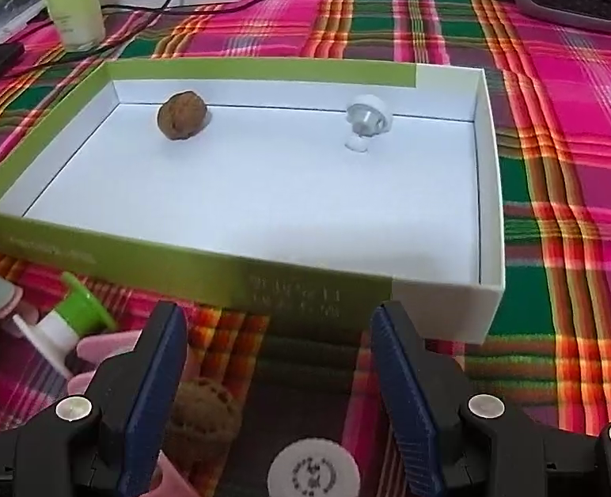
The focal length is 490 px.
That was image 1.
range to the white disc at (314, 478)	13.1 centimetres
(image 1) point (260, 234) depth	22.1 centimetres
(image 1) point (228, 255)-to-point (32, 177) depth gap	7.4 centimetres
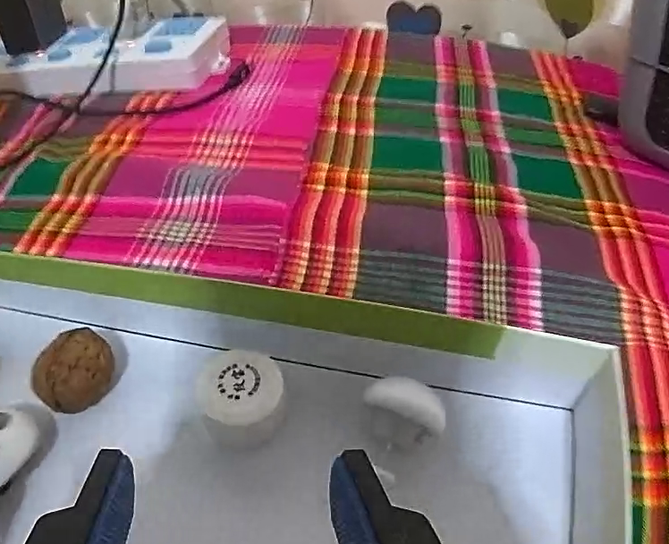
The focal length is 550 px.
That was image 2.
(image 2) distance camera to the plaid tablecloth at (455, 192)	25.4 centimetres
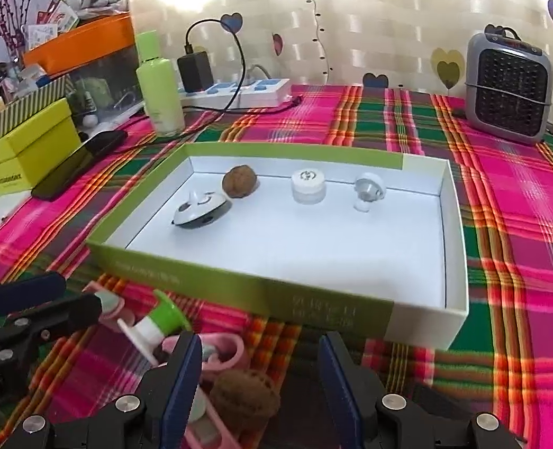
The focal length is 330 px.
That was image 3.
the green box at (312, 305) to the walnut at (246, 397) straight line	5.7 centimetres
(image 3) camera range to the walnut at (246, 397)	12.3 centimetres
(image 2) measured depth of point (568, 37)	41.2 centimetres
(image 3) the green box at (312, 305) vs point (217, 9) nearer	the green box at (312, 305)
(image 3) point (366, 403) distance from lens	7.5 centimetres
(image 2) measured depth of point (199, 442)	16.3 centimetres
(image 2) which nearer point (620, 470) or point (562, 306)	point (620, 470)
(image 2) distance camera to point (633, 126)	27.9 centimetres
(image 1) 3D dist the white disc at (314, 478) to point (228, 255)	8.0 centimetres
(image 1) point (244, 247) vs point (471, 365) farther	point (244, 247)
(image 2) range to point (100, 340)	16.7 centimetres
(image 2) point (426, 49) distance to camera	38.2 centimetres
